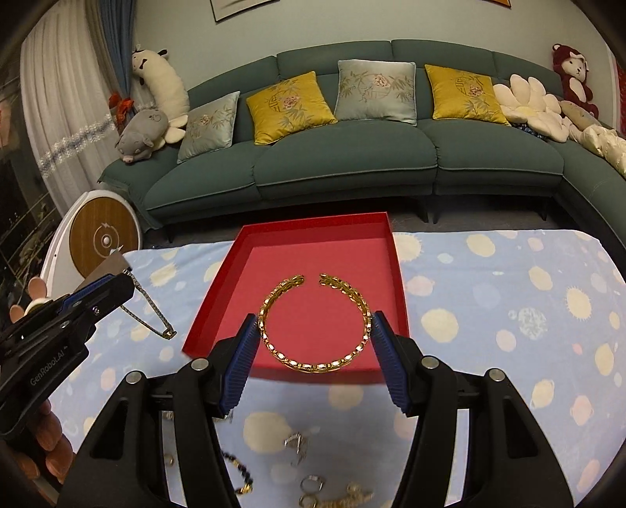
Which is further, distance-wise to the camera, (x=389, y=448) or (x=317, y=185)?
(x=317, y=185)

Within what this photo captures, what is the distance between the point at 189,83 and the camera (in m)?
1.308

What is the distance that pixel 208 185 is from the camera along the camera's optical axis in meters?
0.952

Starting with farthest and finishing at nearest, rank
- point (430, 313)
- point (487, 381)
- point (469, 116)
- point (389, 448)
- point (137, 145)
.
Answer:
point (137, 145), point (469, 116), point (430, 313), point (389, 448), point (487, 381)

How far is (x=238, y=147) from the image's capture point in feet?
3.612

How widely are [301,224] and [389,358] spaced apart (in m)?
0.325

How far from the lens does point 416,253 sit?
0.339m

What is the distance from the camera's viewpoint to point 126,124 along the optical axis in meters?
1.139

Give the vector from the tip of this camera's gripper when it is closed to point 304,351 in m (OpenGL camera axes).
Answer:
(-0.011, -0.076, -0.132)

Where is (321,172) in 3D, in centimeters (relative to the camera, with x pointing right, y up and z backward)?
(3.0, 29.2, -83.4)

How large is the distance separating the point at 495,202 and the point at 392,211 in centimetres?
60.4

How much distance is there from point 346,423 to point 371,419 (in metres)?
0.025

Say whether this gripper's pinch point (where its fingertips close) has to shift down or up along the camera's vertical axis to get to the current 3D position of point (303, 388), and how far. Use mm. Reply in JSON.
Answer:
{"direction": "down", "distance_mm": 106}

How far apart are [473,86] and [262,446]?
1.499 metres

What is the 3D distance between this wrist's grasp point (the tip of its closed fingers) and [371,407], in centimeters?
14.4

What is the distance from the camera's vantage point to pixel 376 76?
922mm

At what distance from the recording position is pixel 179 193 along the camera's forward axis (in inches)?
39.14

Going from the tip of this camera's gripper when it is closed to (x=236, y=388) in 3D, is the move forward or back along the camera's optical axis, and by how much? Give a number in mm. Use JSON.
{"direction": "back", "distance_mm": 55}

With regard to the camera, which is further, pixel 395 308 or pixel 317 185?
pixel 317 185

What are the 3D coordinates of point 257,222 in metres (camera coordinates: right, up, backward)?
(-0.306, 0.170, -1.282)

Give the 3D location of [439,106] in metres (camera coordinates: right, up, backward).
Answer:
(0.620, 0.727, -0.907)

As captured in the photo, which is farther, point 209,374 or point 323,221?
point 323,221

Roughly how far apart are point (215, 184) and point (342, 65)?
0.939 meters

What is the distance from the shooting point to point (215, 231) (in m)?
1.315

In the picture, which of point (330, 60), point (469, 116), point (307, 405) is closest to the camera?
point (307, 405)

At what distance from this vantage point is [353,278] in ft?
1.082

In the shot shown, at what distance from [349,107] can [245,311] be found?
1.114m
